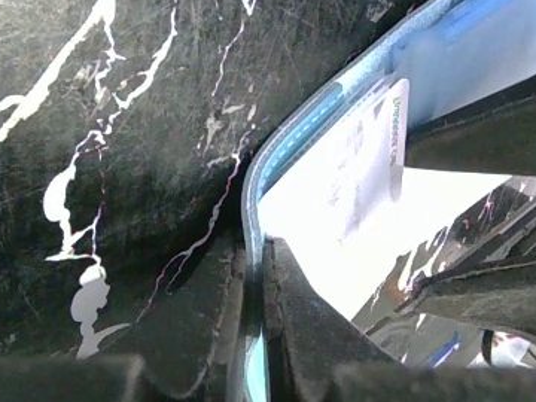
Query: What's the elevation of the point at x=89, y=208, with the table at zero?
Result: About 0cm
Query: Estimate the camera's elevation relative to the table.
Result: About 8cm
